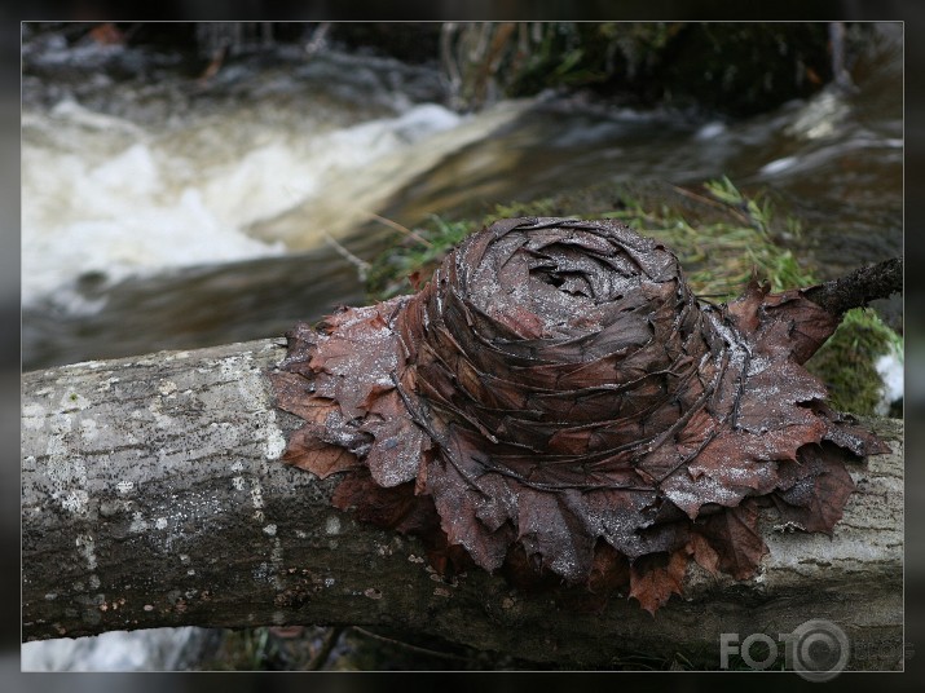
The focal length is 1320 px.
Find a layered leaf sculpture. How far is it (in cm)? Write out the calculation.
Position in the image: (573, 410)
Edges: (273, 379), (884, 446)
Span in pixels = √((884 − 273)² + (446 − 379)²) = 615 px
Physical span ≈ 41.0 cm
Distance from the camera = focal length × physical span / span in pixels = 1320 × 41.0 / 615 = 88.0 cm
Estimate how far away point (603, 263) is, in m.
0.907
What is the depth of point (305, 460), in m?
0.915
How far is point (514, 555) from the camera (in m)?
0.885
